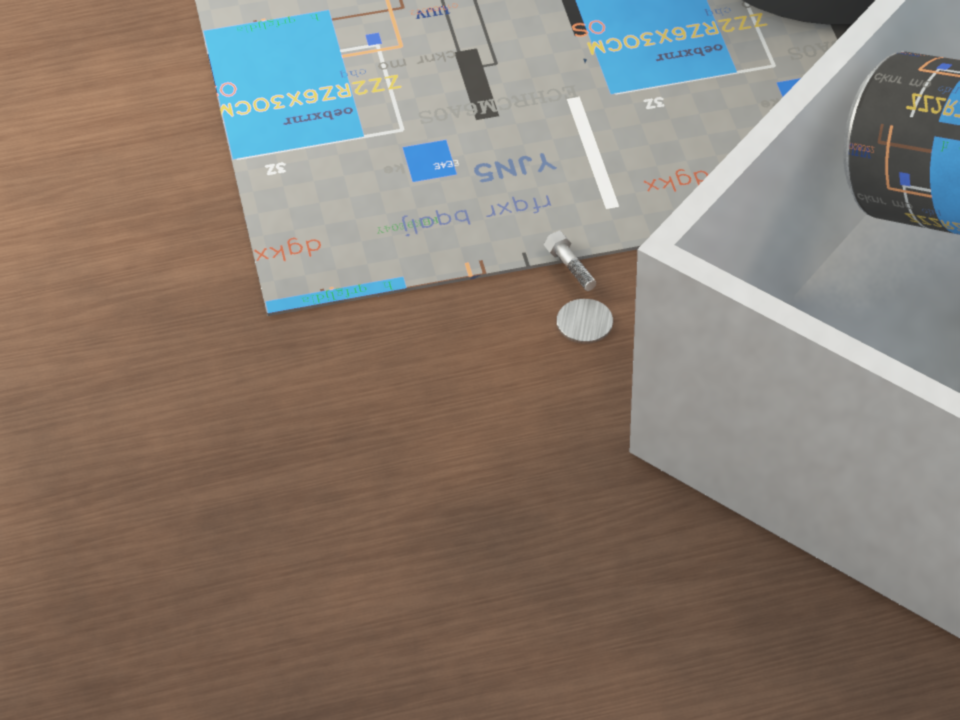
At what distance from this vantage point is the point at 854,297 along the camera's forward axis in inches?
42.27

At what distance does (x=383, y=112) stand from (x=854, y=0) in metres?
0.222

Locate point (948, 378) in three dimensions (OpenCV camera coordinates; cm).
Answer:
(19.1, 0.8, 104.4)

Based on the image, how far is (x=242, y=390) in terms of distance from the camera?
105.4 cm

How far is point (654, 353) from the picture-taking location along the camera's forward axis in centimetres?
97.1

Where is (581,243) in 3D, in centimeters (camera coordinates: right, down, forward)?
(4.4, -5.0, 110.1)

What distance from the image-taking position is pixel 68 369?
1063mm

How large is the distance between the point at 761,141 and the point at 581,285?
144 millimetres

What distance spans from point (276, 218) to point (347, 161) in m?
0.045

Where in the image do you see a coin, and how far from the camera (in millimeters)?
[584, 321], 1072 millimeters

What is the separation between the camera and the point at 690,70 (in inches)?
46.02

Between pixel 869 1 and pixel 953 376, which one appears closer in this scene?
pixel 953 376

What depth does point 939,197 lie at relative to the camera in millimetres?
962

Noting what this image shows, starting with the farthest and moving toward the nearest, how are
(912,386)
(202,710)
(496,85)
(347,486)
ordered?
(496,85)
(347,486)
(202,710)
(912,386)

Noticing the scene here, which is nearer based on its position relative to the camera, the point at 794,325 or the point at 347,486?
the point at 794,325

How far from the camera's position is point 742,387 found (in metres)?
0.949

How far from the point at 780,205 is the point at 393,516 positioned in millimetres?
196

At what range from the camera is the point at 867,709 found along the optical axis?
94.8cm
